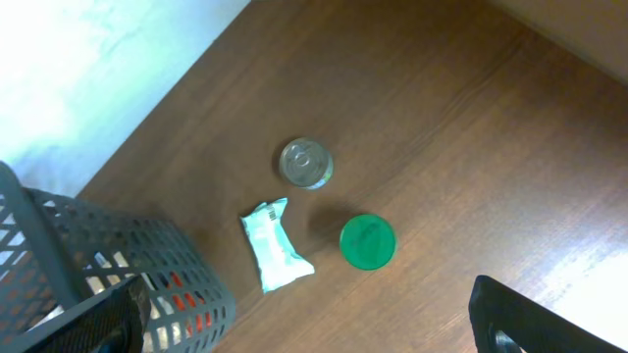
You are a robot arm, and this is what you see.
my fingertips and the basket @ (75, 245), less than 60 cm apart? (Y/N)
Answer:
Y
How far is the pale mint packet @ (285, 266) from where the fingertips are in centimeters?
Answer:
37.2 cm
Along the approach direction, how far must the gripper still advance to reach the can @ (306, 162) in centimeters?
Answer:
36.2 cm
what's the forward distance to the green-lidded jar @ (367, 235) from the fingertips along the approach axis
(Unit: centimeters)
Answer:
24.1 cm
